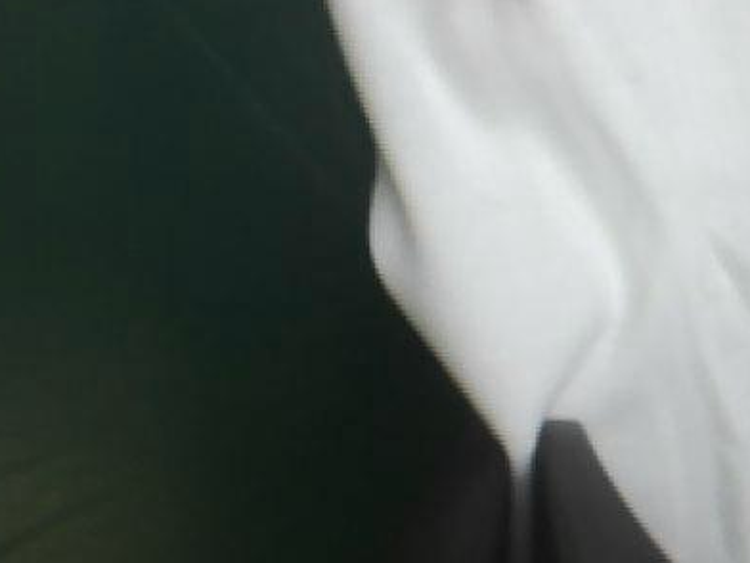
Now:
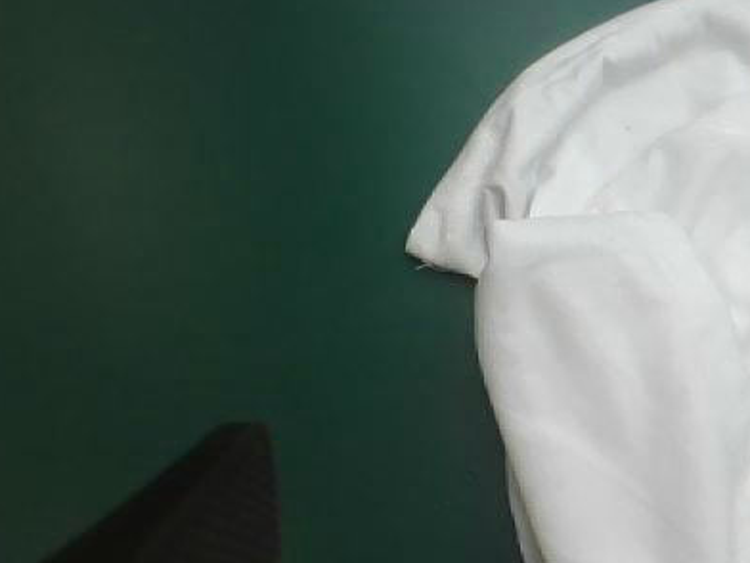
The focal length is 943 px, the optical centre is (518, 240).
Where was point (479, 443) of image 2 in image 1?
out of view
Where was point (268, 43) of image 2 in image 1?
out of view
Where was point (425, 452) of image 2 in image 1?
out of view
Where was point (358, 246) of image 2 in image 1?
out of view
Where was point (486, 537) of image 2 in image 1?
out of view
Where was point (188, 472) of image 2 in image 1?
on the gripper
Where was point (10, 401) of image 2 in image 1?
out of view
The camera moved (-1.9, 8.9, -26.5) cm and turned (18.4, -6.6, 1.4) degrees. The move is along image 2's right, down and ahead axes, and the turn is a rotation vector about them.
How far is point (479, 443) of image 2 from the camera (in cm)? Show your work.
In image 1: out of view, so can't triangulate
Depth ≈ 39.1 cm
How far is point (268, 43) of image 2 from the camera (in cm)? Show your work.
In image 1: out of view, so can't triangulate
Depth ≈ 45.4 cm
